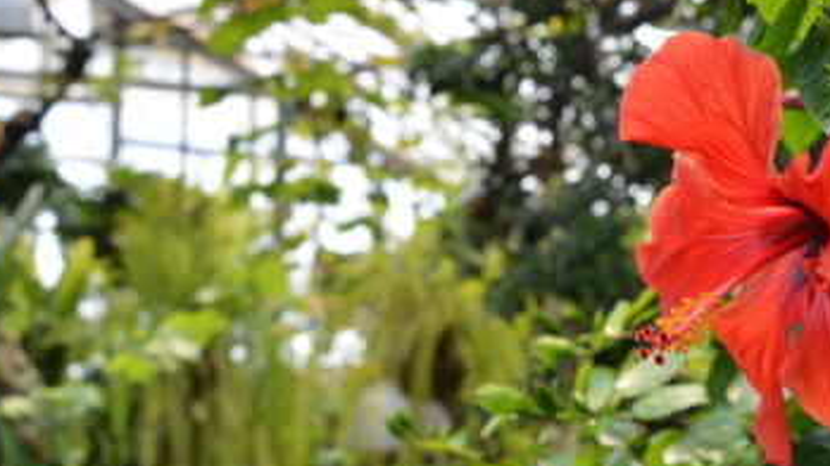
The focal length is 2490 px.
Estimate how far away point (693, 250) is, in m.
0.77
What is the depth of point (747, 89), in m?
0.75
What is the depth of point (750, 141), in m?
0.75
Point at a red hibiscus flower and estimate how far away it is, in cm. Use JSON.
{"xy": [783, 243], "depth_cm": 77.2}
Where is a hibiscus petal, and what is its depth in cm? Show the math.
Pixel: (766, 345)
Edges: (766, 267), (774, 464)
Apparent size = sqrt((774 - 766)**2 + (464 - 267)**2) = 197 px
Physical size ~ 6.1 cm
Depth = focal length * physical size / apparent size = 2490 * 6.1 / 197 = 77.1 cm
